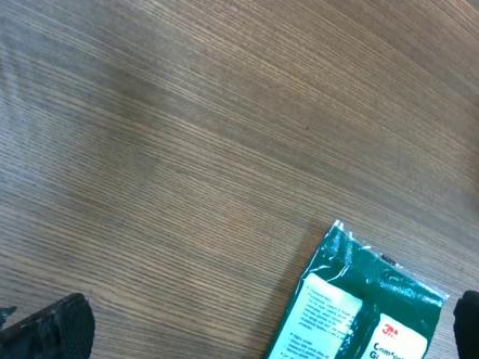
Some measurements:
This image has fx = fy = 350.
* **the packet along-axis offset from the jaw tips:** 130 millimetres.
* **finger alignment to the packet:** 65 millimetres to the right, 144 millimetres down.
